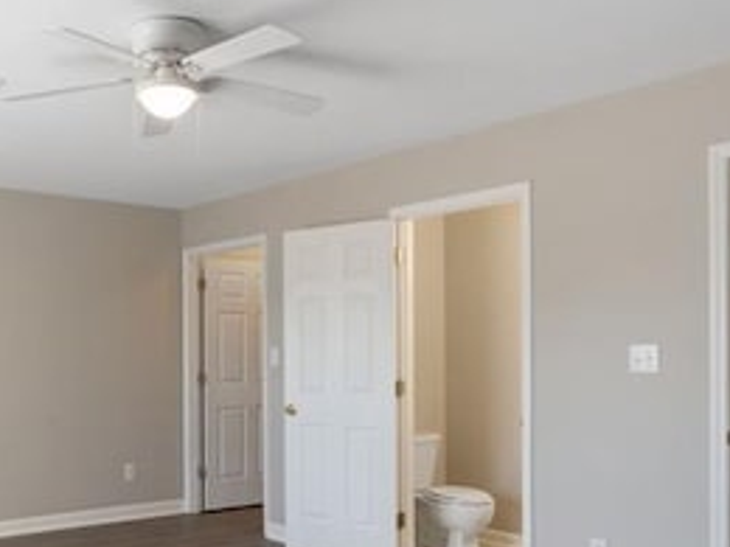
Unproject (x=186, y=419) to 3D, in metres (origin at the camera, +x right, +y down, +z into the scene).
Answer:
(-1.45, 1.19, 6.46)

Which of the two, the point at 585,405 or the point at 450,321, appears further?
the point at 450,321

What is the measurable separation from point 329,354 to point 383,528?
3.64ft

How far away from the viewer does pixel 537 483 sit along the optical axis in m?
4.27

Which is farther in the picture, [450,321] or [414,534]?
[450,321]

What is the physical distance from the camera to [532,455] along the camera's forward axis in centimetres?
432

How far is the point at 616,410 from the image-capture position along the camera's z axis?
160 inches

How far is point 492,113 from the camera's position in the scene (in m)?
4.42

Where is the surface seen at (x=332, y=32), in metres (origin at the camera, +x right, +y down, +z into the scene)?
(-0.15, -0.89, 3.21)

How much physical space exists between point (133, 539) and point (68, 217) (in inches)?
95.6

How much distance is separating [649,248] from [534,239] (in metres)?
0.56

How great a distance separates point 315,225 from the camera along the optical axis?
18.1 feet

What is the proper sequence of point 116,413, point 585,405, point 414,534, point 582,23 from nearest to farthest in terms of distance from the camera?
point 582,23, point 585,405, point 414,534, point 116,413

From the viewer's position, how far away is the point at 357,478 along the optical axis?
5.02 meters

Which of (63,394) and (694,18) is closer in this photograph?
(694,18)

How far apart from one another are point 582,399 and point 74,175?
11.0ft

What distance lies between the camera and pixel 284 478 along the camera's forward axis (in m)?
5.50

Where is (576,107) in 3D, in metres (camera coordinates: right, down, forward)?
(0.94, -0.76, 4.30)

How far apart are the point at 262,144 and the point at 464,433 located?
2.59m

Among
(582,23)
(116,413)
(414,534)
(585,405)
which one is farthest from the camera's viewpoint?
(116,413)

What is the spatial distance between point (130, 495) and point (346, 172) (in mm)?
2972

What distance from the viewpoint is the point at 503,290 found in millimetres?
5919

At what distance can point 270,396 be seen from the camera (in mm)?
5795
